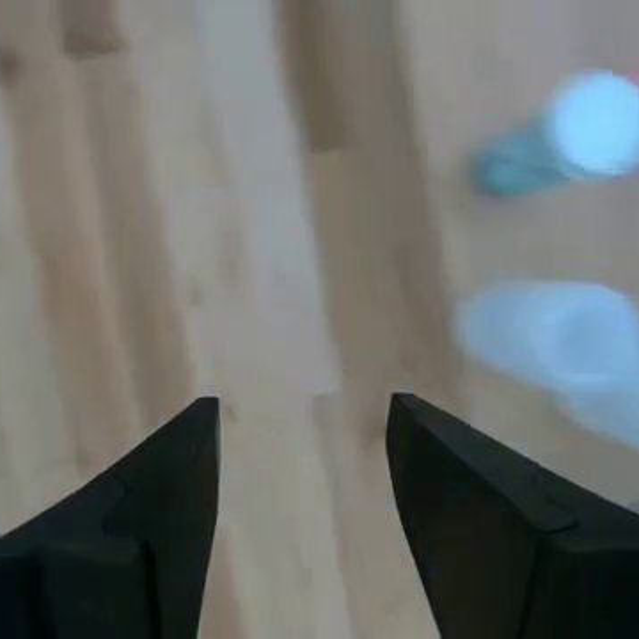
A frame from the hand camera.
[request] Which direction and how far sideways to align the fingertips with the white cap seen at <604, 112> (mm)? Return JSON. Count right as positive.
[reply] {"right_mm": 83}
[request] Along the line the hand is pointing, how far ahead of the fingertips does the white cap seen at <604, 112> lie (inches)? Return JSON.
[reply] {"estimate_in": 2.6}
